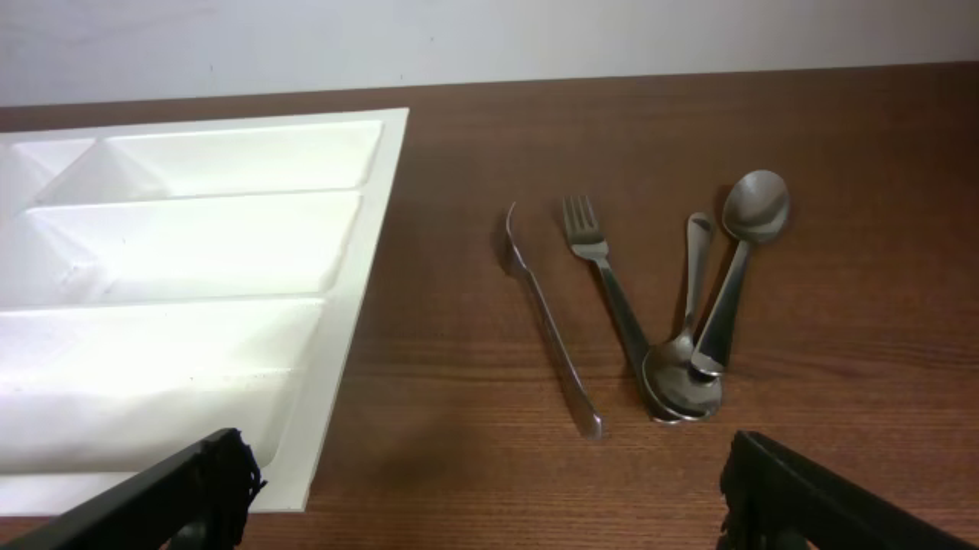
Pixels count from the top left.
* **remaining fingertip advance to the thin metal utensil at pixel (x=586, y=417):** 143 millimeters.
* **the white tray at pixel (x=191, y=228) distance from fingertips:** 351 millimeters.
* **the thin metal utensil at pixel (x=586, y=417) side relative to gripper (left/right):** Right.
